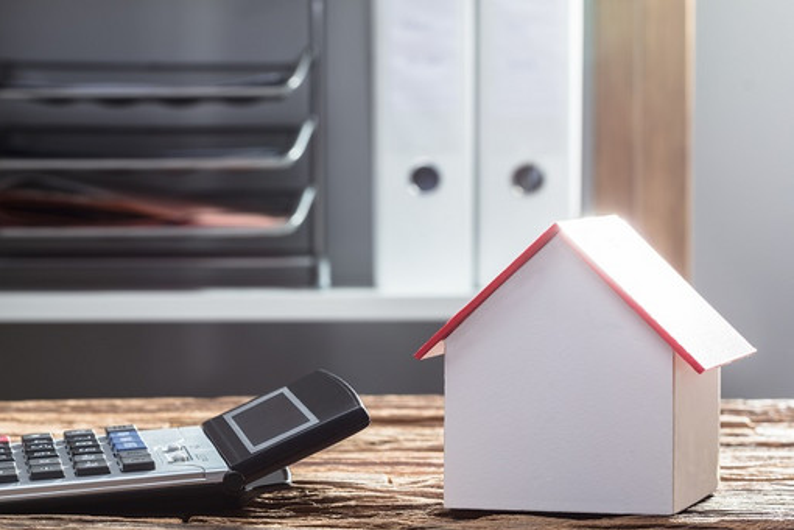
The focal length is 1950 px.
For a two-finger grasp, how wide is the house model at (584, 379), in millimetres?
105 millimetres
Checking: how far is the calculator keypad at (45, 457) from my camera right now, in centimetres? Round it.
73 centimetres
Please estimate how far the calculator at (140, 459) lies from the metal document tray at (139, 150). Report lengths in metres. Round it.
0.96 metres
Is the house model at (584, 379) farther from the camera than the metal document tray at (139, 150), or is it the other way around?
The metal document tray
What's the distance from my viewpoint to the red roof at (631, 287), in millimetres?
688 millimetres
